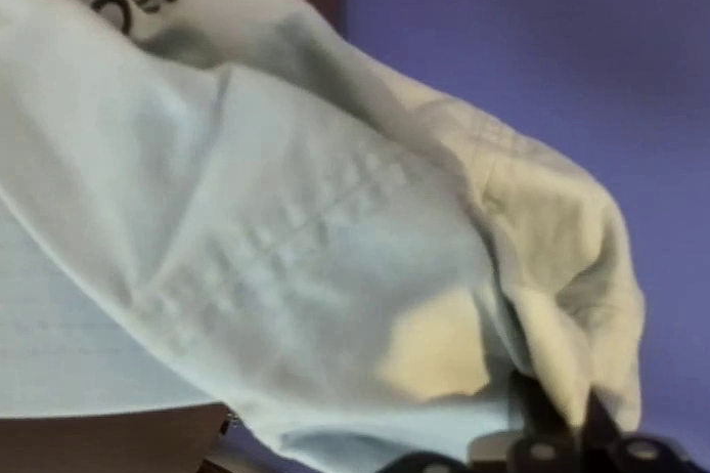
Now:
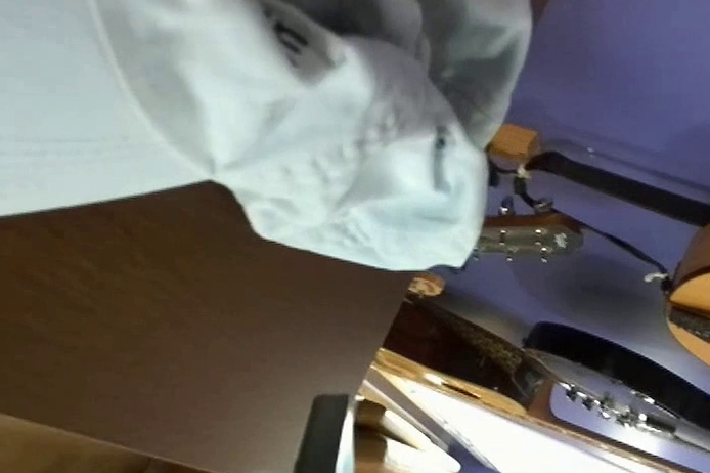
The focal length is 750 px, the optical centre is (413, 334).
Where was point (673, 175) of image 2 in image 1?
hidden
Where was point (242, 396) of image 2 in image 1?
out of view
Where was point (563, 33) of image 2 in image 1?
hidden
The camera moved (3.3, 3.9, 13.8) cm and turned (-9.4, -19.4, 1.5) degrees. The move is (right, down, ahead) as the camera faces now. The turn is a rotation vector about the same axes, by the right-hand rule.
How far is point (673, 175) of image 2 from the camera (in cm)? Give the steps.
Same point in image 1: hidden, so can't triangulate
Depth by eye ≈ 69.3 cm
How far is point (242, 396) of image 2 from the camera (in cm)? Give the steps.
Same point in image 1: out of view, so can't triangulate
Depth by eye ≈ 30.9 cm
